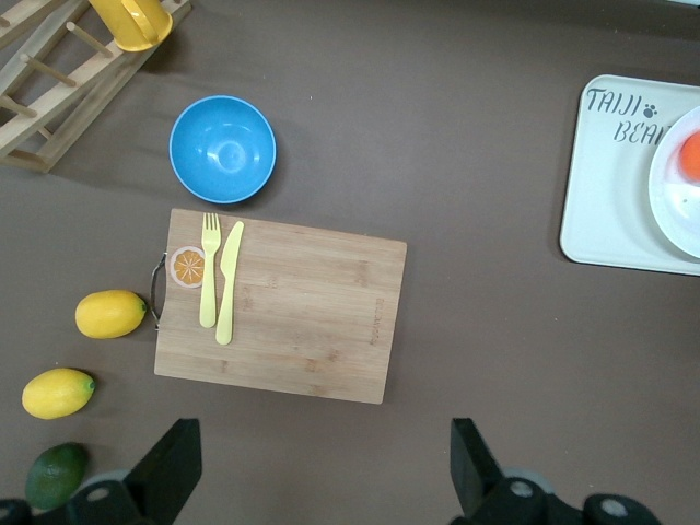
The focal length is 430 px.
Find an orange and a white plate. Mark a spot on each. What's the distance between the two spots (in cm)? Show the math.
Orange: pixel (188, 259), depth ≈ 58.2 cm
White plate: pixel (674, 196), depth ≈ 61.1 cm
Offset across the image ≈ 70.0 cm
Depth offset = 61.1 - 58.2 = 2.9 cm
Distance = √(offset across the image² + depth offset²) = √(70.0² + 2.9²) = 70.1 cm
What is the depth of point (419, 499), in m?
0.64
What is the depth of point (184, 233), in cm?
58.1
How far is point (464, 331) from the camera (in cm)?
62.2
